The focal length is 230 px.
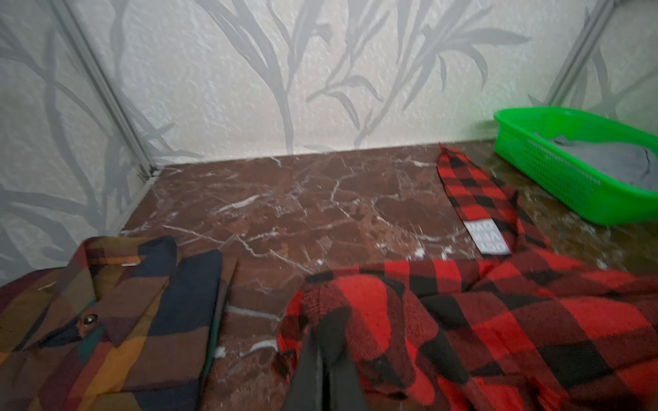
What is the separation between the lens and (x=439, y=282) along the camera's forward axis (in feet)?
1.101

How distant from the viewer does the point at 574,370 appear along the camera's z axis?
0.646 ft

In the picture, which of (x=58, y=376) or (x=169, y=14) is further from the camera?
(x=169, y=14)

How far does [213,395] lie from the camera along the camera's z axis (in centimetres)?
25.6

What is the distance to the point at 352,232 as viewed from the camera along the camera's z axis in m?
0.435

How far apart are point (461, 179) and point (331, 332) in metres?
0.581

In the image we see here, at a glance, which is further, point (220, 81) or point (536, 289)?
point (220, 81)

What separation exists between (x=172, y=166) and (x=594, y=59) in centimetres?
116.2

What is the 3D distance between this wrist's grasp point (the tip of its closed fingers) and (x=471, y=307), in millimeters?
219

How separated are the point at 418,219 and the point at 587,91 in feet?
2.150

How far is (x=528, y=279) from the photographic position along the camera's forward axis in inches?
12.29

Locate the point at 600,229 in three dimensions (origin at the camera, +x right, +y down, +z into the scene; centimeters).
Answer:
(52.1, 4.5, 44.0)

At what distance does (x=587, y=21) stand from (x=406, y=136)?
0.516m

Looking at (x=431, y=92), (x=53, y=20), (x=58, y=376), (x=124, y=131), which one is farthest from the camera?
(x=431, y=92)

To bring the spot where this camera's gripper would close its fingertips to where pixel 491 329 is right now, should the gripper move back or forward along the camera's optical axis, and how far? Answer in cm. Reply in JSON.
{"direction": "forward", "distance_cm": 13.4}

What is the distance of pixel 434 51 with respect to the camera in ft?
1.963

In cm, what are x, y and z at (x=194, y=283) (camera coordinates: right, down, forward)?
(-18.4, 10.2, 31.8)

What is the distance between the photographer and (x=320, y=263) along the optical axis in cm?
38.3

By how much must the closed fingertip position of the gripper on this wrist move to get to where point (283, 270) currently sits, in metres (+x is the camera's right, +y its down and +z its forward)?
(-0.071, 0.048, 0.279)

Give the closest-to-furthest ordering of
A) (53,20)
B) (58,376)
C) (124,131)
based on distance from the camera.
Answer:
1. (58,376)
2. (53,20)
3. (124,131)

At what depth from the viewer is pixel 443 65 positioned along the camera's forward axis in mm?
621

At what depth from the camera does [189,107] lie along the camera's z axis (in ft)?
1.912

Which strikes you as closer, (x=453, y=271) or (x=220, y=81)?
(x=453, y=271)

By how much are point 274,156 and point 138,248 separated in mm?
378

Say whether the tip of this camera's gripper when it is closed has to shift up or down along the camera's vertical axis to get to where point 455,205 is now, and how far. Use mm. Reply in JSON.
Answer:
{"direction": "up", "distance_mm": 49}

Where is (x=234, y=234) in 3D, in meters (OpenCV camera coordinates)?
(-0.175, 0.053, 0.433)

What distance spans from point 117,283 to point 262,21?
538 mm
